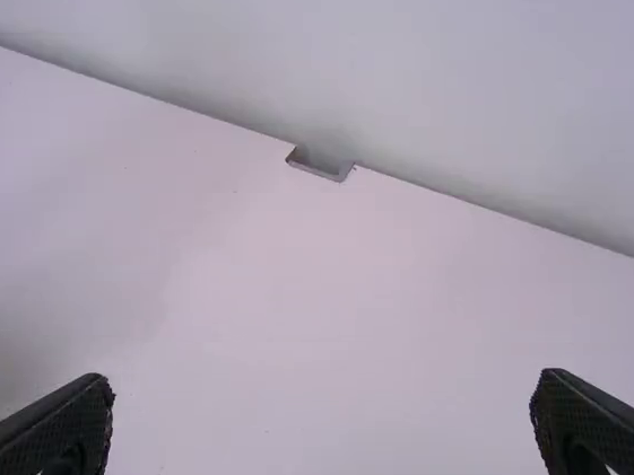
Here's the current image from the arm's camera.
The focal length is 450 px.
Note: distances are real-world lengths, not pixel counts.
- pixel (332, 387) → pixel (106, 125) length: 375 mm
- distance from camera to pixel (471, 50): 337 mm
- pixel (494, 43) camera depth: 325 mm
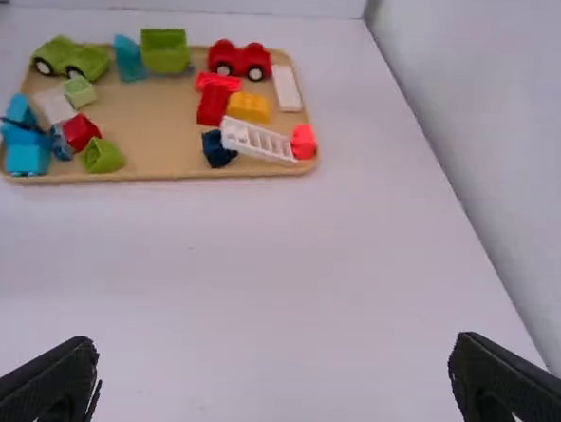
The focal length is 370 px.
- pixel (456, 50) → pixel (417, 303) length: 360 mm
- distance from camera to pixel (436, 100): 569 mm
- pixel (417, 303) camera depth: 392 mm
